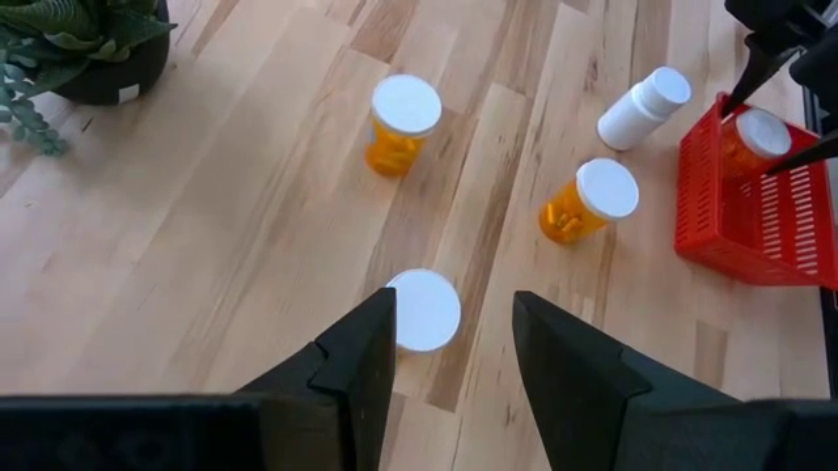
From the viewpoint of this photo, the basket is 0.400 m away.
From the viewpoint of this photo, the round white cap at pixel (406,98) is 0.273 m away.
The round white cap at pixel (406,98) has a width of 0.044 m.
From the round white cap at pixel (406,98) to the basket at pixel (754,226) it is 0.360 m.
